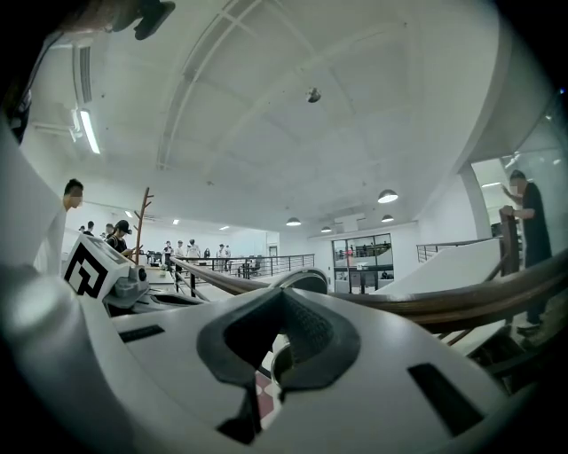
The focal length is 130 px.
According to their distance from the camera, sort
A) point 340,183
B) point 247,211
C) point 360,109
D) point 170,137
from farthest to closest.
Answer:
point 247,211 > point 340,183 > point 170,137 > point 360,109

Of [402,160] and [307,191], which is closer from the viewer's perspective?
[402,160]

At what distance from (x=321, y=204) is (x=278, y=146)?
334.6 centimetres

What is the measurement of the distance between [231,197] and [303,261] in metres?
4.220

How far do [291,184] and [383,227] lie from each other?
4.339 meters

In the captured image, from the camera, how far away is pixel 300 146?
2.970 m

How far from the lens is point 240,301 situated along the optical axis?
0.080 m

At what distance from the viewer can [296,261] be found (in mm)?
6133

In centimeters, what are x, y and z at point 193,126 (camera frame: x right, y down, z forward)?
(-192.1, -203.6, 211.0)

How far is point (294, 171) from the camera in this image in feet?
12.476

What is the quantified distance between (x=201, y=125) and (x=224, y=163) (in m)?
1.218

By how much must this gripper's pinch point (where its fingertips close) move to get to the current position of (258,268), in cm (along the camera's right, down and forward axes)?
(-111.3, 188.7, 543.6)

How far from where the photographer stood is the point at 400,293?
112.1 cm

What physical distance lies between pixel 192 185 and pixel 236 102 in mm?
2726

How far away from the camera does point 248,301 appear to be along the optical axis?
0.268 feet

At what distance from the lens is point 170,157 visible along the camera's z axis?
106.91 inches

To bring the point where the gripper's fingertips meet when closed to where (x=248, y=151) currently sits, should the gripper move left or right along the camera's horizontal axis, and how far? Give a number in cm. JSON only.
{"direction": "left", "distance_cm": 87.7}

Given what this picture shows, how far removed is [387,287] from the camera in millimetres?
1289

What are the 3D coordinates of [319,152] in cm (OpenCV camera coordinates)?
(87.5, -179.7, 313.0)

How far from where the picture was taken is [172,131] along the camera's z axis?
6.684 feet

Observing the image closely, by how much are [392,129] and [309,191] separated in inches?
123.36

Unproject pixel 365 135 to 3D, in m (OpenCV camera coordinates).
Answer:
(1.833, -2.010, 2.454)

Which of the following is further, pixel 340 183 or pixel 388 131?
pixel 340 183

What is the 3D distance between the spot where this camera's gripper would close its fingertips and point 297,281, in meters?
0.080

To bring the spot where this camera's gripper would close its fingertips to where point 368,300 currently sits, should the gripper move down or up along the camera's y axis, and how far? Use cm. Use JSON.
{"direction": "down", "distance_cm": 10.8}

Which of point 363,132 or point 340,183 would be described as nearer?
point 363,132

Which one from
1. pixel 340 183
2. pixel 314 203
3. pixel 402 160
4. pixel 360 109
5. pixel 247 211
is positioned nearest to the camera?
pixel 360 109
